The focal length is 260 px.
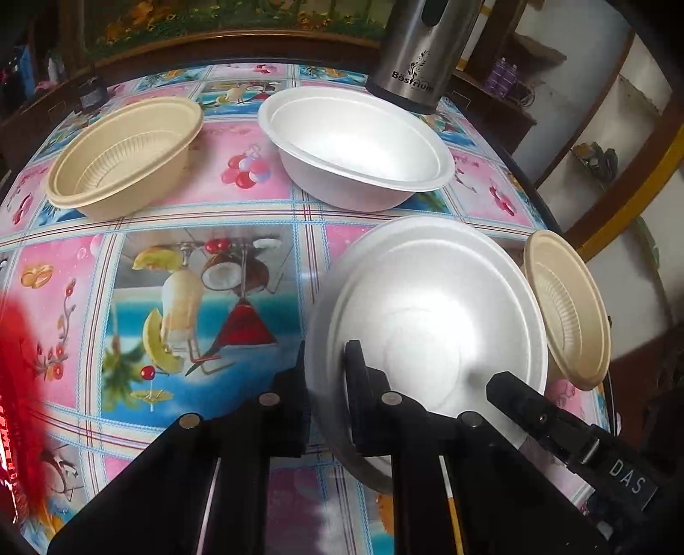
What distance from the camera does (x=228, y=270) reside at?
0.498ft

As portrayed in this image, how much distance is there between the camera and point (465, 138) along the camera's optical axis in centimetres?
33.6

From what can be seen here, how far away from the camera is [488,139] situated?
1.193ft

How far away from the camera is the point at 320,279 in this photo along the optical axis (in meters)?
0.161

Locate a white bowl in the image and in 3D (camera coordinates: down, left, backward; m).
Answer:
(359, 145), at (-0.126, -0.029, -0.224)

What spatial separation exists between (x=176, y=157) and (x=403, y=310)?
0.572ft

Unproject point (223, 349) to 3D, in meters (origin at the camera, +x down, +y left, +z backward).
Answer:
(0.037, 0.056, -0.130)

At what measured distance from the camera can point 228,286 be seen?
0.482 ft

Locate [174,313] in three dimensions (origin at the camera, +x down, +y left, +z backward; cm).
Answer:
(1.9, 8.8, -13.2)

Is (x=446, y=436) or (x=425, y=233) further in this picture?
(x=425, y=233)

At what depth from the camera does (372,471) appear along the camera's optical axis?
7.7cm

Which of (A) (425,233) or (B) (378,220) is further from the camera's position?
(B) (378,220)

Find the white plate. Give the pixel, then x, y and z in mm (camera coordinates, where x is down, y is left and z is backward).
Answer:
[428,316], at (21, -58, -146)

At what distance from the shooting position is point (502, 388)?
10.2cm

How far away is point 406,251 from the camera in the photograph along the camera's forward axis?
0.429 ft

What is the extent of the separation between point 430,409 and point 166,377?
0.483ft

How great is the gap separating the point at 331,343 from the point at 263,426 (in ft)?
0.133

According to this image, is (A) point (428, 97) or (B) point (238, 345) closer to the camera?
(B) point (238, 345)

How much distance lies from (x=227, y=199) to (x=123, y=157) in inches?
5.56
